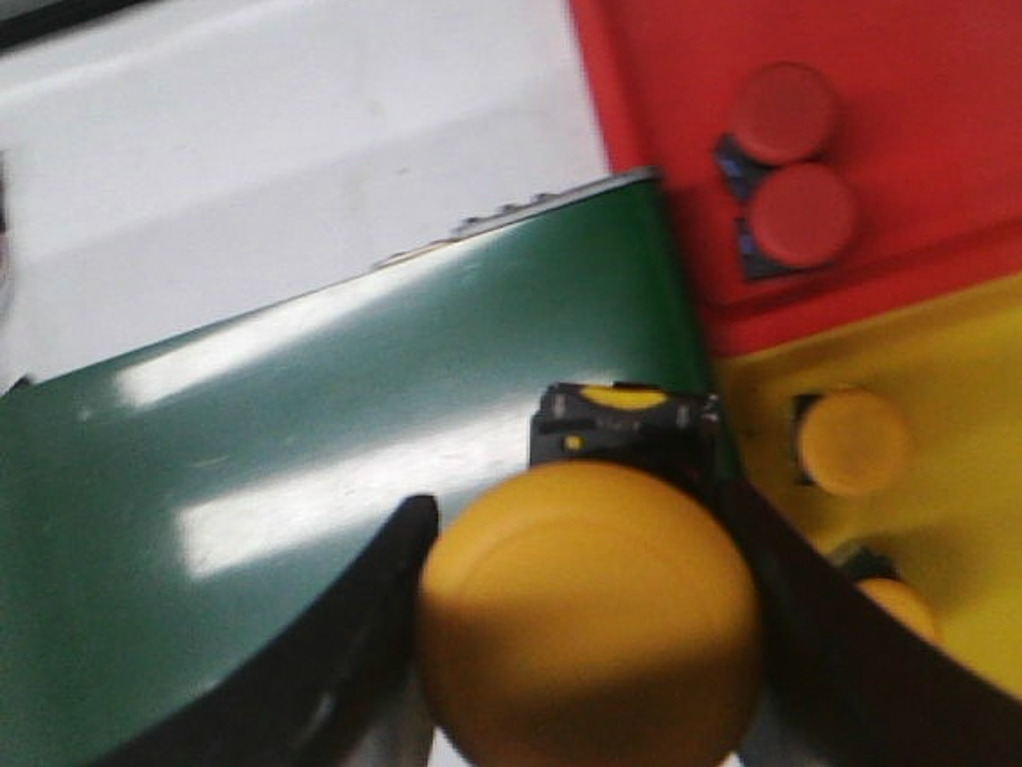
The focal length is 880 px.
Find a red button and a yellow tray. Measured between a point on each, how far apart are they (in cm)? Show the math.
Red button: at (784, 114), depth ≈ 31.5 cm
Yellow tray: at (1015, 521), depth ≈ 36.7 cm
Difference in the image plane ≈ 19.0 cm
Depth difference = 36.7 - 31.5 = 5.2 cm
Distance = √(difference in the image plane² + depth difference²) = √(19.0² + 5.2²) = 19.7 cm
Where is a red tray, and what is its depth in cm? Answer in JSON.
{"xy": [979, 36], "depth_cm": 38.7}
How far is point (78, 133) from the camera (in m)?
0.429
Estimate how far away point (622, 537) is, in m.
0.089
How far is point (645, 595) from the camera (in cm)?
8.7
